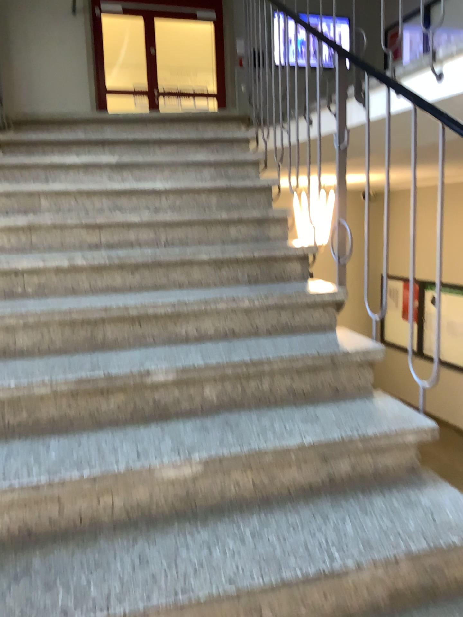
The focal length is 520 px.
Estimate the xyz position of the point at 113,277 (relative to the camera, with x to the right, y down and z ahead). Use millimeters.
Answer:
(-496, -104, 2189)

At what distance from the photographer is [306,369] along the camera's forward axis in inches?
69.7

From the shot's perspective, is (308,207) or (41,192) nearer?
(308,207)

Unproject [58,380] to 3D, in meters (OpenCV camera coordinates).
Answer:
(-0.54, 0.25, 1.61)

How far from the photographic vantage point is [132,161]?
3.01 m

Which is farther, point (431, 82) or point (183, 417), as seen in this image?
point (431, 82)

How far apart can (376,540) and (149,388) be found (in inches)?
31.1

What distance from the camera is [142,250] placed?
220 cm

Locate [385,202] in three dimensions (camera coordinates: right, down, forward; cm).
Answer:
(53, -34, 178)

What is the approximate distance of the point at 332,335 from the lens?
194 cm

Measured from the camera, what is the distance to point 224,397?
1719 mm

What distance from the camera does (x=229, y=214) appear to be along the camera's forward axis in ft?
8.29

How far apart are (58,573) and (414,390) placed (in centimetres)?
114

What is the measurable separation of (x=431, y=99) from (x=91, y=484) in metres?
2.23

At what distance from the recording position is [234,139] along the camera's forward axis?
328 centimetres

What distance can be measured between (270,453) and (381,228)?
865 mm

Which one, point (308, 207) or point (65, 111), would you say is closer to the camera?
point (308, 207)

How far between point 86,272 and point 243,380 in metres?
0.87

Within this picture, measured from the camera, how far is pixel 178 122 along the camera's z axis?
3.47 m

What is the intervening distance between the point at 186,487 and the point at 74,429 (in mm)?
403

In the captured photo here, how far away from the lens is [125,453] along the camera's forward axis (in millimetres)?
1402

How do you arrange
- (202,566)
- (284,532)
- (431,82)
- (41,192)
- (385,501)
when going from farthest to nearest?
(41,192) → (431,82) → (385,501) → (284,532) → (202,566)

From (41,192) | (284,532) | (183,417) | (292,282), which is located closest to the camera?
(284,532)
